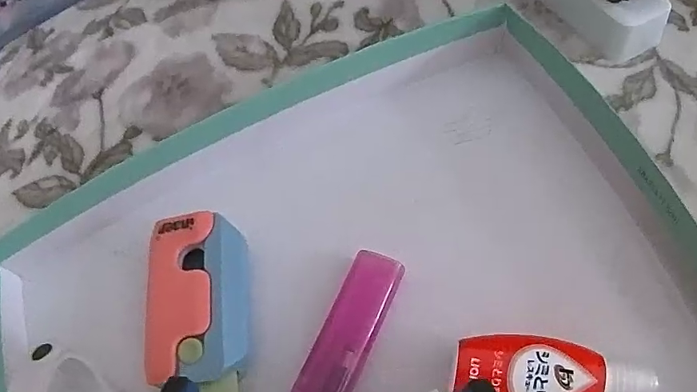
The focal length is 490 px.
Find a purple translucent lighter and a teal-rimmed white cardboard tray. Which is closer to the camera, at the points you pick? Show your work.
Purple translucent lighter: at (339, 354), depth ≈ 17.0 cm
Teal-rimmed white cardboard tray: at (5, 339), depth ≈ 20.3 cm
Depths: 17.0 < 20.3
Closer: purple translucent lighter
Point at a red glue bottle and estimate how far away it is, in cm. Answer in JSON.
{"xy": [539, 375], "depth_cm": 14.2}
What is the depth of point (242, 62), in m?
0.258
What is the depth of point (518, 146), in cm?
19.8
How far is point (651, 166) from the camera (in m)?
0.155
